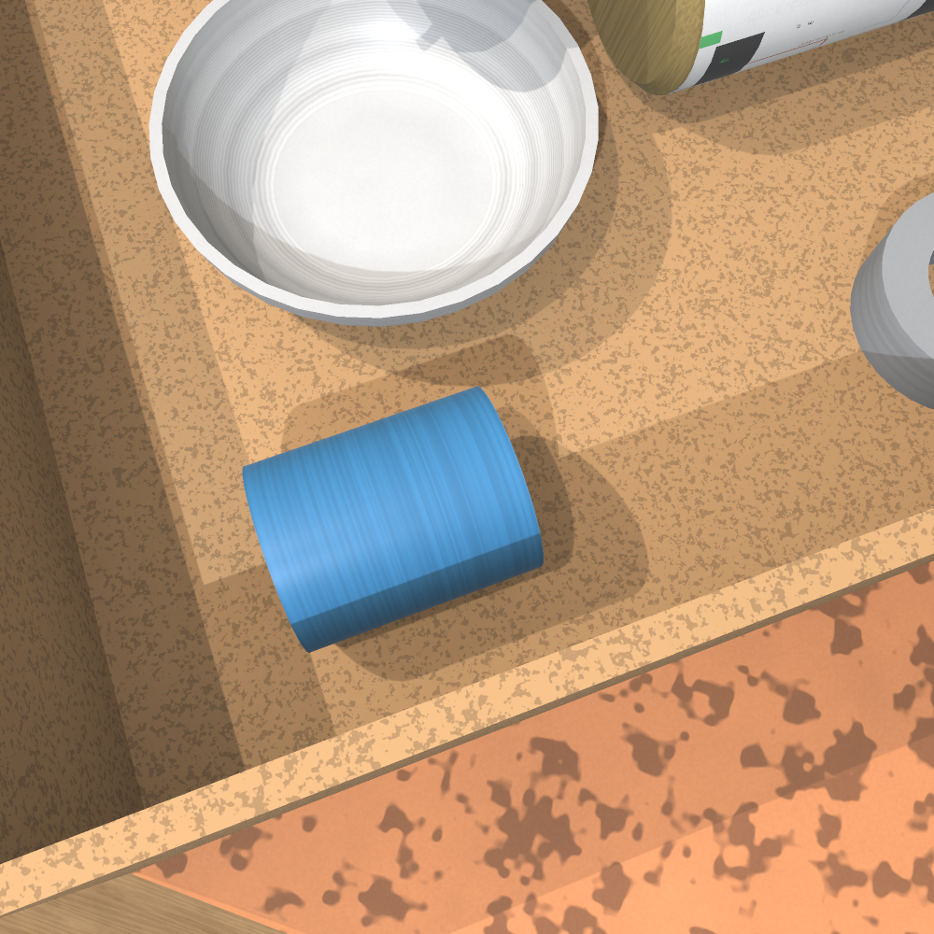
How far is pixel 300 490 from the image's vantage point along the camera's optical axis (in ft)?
0.594

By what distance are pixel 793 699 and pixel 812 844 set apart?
0.102 ft

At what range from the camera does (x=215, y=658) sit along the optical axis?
0.211 metres

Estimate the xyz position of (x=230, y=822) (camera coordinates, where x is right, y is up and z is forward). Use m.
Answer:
(-0.034, -0.051, 0.134)

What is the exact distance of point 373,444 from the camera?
0.186m

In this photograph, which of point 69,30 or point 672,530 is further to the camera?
point 69,30

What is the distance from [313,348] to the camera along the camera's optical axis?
23.5 cm

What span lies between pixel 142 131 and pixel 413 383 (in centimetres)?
10.6

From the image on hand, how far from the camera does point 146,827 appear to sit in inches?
5.25

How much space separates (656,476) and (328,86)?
5.41 inches

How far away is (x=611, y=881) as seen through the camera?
201mm

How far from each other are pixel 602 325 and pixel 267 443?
0.089 meters

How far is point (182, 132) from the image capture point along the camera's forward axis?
228 millimetres

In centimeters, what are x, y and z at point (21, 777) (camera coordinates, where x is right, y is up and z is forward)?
(-7.3, -5.0, 15.1)

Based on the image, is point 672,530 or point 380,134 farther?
point 380,134

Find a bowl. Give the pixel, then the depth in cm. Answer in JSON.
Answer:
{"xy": [374, 149], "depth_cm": 24.8}

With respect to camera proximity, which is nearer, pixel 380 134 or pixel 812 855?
pixel 812 855

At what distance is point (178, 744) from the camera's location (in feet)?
0.675
